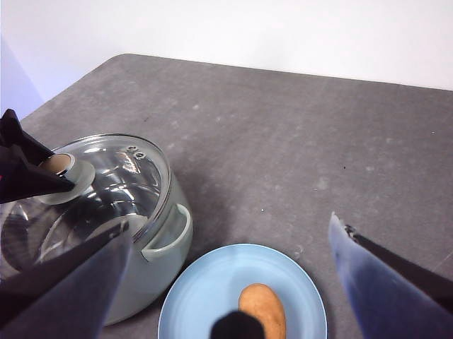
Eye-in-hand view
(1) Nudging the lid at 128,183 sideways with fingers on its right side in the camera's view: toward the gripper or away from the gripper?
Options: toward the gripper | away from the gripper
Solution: away from the gripper
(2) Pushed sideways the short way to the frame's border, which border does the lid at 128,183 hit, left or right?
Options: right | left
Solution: left
